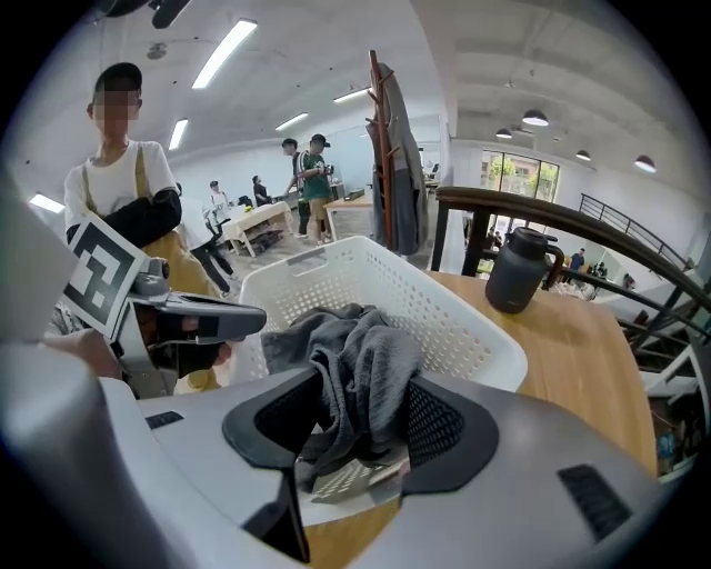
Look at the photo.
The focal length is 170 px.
What distance is the coat rack from the camera at? (Use 'NOT_FOUND' if it's out of view.) 70 cm
90 cm — is the surface at (456, 288) closer than that to the camera? Yes
